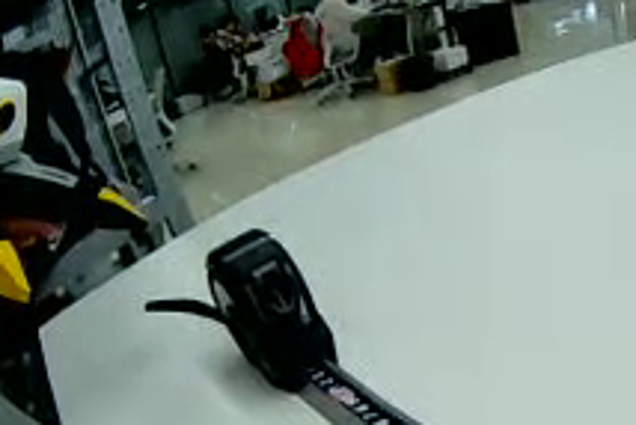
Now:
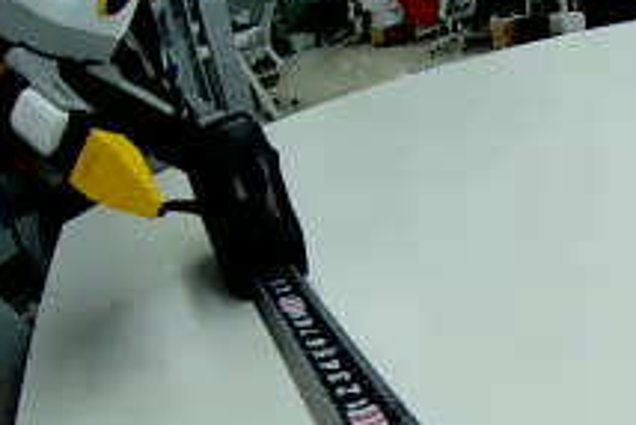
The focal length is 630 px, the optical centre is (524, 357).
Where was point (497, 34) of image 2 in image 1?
[383, 77]
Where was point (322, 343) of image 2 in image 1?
[386, 423]
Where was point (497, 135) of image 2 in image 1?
[453, 213]
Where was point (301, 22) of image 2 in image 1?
[187, 83]
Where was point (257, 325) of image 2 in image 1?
[310, 412]
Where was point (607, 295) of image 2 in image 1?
[593, 353]
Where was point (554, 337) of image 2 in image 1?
[564, 392]
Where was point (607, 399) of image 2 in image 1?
out of view
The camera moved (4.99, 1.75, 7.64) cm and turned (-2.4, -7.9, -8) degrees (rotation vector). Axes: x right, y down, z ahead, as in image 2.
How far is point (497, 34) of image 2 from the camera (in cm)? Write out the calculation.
Same point in image 1: (383, 77)
Lens distortion: too large to triangulate
Depth ~ 447.0 cm
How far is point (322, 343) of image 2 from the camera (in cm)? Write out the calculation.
Same point in image 1: (386, 423)
Lens distortion: too large to triangulate
Depth ~ 23.5 cm
